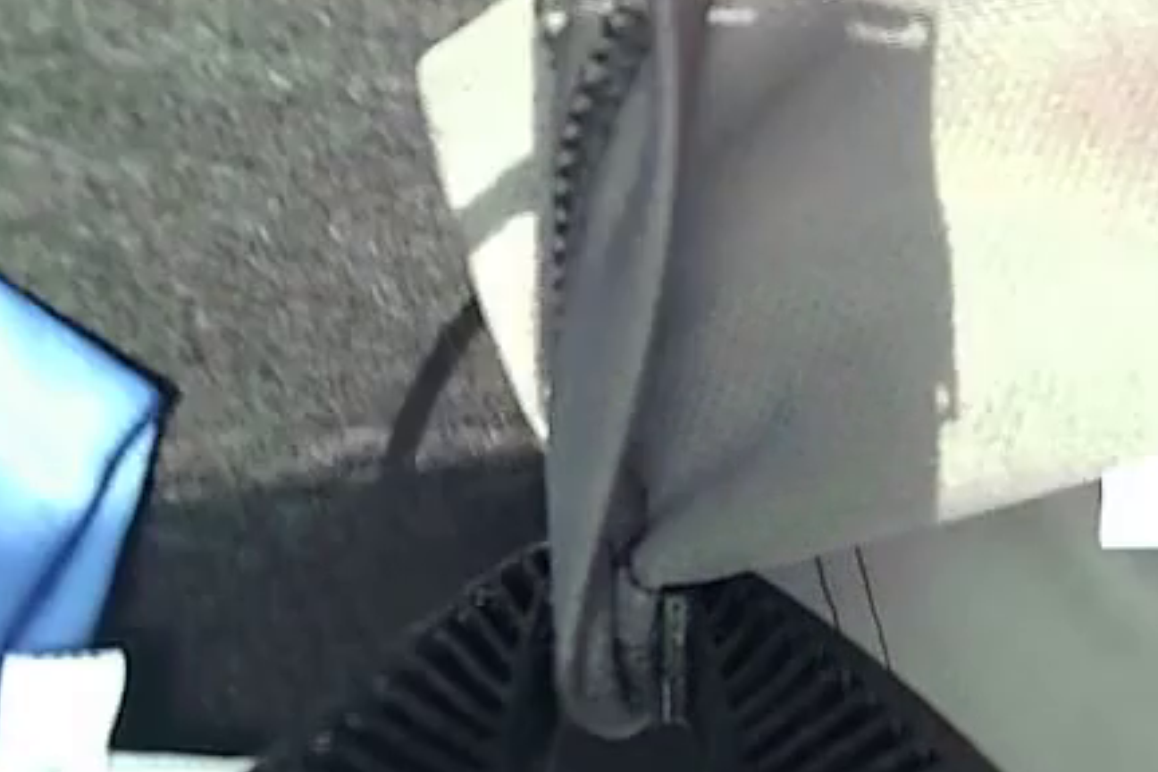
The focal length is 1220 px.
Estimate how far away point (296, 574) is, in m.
0.182
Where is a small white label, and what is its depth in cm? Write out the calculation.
Pixel: (57, 700)
Endpoints: (53, 771), (65, 656)
Size in pixels = √((65 - 53)² + (771 - 656)²) = 116 px
Actual size ≈ 1.7 cm
Distance from the camera = focal length · actual size / size in pixels = 1220 · 1.7 / 116 = 17.9 cm
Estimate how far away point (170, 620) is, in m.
0.184
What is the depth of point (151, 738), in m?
0.194
